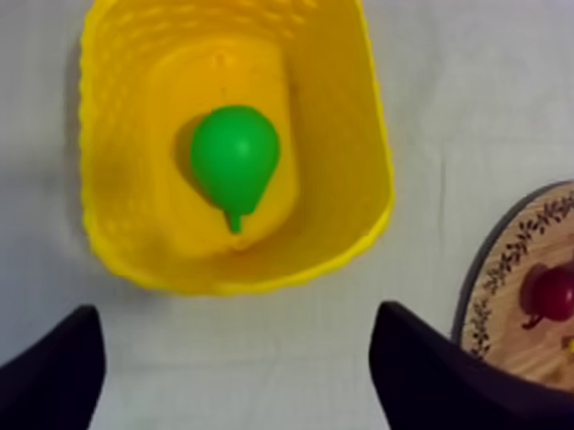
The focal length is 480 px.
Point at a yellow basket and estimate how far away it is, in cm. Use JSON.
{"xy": [186, 57], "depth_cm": 38.3}
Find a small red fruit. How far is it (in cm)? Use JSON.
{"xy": [556, 289], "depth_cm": 34.4}
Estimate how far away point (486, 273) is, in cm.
37.8
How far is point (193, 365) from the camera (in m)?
0.386
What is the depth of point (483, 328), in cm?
37.8
